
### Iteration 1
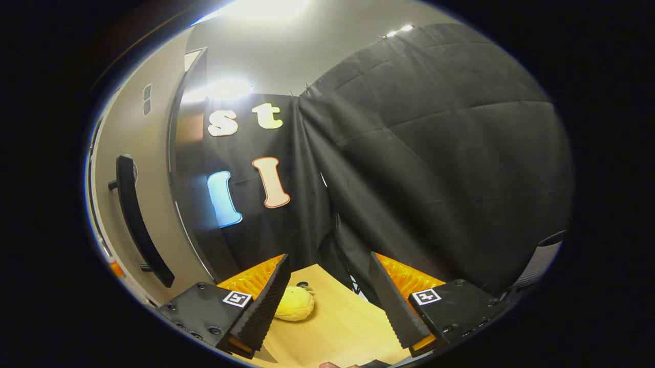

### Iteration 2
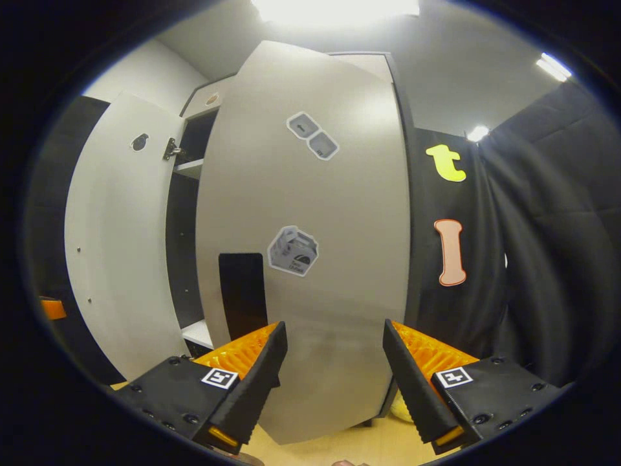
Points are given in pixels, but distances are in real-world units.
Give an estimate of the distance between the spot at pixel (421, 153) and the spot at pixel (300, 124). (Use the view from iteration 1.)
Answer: Approximately 87.0 cm.
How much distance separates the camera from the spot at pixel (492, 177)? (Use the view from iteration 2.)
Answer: The depth is 72.6 cm.
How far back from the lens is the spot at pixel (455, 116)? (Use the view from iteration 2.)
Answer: I'd estimate 96.2 cm.
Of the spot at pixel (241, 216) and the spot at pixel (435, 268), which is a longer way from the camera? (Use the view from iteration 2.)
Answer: The spot at pixel (435, 268).
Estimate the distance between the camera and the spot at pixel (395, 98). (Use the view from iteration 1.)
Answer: 54.6 cm, roughly.
